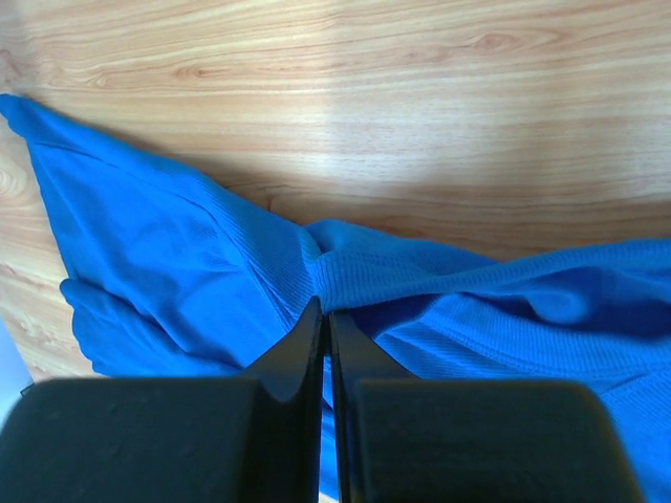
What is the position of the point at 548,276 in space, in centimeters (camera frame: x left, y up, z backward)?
(-7.9, -1.0, -14.7)

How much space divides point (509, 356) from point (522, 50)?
115 mm

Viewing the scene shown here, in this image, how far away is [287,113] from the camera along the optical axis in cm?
19.5

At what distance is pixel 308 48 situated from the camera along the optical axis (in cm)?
17.6

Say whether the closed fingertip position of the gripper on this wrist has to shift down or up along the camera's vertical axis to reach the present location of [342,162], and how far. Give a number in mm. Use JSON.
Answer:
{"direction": "up", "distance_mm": 61}

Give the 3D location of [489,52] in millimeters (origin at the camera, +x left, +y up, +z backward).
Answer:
(-56, 70, -143)

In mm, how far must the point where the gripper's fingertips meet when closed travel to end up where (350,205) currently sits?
65

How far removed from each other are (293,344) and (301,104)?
0.421ft

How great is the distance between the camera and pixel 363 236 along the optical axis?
18.3 centimetres

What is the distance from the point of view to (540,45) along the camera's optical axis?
135 millimetres

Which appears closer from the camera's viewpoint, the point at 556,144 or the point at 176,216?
the point at 556,144

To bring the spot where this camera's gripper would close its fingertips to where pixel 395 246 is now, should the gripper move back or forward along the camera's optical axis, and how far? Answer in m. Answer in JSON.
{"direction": "forward", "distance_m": 0.022}

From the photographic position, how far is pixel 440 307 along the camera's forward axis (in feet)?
0.548

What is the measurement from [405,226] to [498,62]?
0.076 m

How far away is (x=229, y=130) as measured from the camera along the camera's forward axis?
0.217 meters

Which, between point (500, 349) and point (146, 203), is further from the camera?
point (146, 203)

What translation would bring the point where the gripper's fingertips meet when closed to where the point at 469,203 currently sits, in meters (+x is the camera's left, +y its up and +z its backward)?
(-0.058, 0.039, -0.019)

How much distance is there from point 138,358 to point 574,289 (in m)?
0.324

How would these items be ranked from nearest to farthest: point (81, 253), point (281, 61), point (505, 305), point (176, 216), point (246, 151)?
point (505, 305), point (281, 61), point (246, 151), point (176, 216), point (81, 253)

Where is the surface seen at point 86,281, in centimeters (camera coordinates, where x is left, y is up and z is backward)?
(20.9, -2.7, -34.4)

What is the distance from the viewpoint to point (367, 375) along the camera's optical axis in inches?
3.08

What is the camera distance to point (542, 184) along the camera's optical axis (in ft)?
0.496

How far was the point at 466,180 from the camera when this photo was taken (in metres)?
0.165

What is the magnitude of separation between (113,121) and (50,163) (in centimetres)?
7.5

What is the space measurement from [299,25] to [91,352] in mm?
355

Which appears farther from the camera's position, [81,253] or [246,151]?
[81,253]

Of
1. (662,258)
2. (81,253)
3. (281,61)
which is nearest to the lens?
(662,258)
